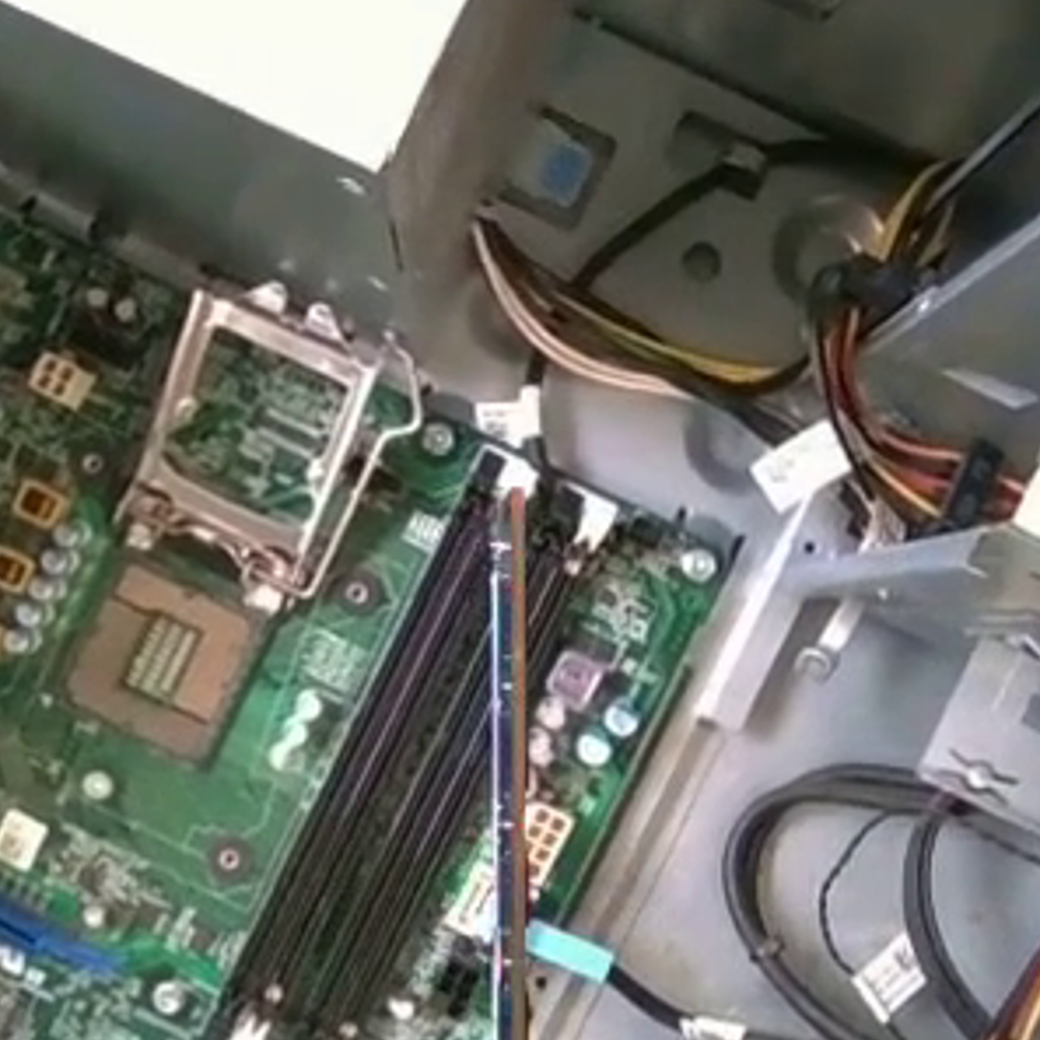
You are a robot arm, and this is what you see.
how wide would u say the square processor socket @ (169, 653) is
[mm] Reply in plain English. I'd say 41 millimetres.
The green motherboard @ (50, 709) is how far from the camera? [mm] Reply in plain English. The camera is 352 millimetres from the green motherboard @ (50, 709).
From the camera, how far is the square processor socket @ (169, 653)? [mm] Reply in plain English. I'd say 350 millimetres.
